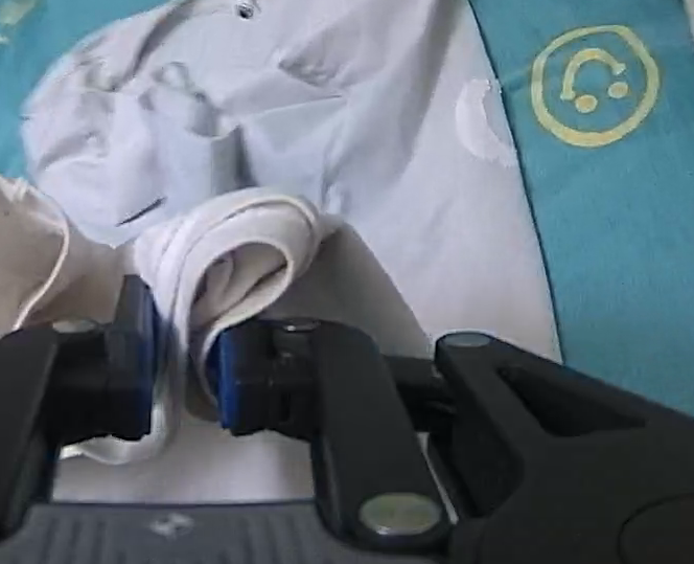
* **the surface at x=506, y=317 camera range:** 353 mm
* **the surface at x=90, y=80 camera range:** 522 mm
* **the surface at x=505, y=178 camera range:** 376 mm
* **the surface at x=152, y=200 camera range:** 465 mm
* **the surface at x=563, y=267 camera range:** 360 mm
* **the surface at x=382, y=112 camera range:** 404 mm
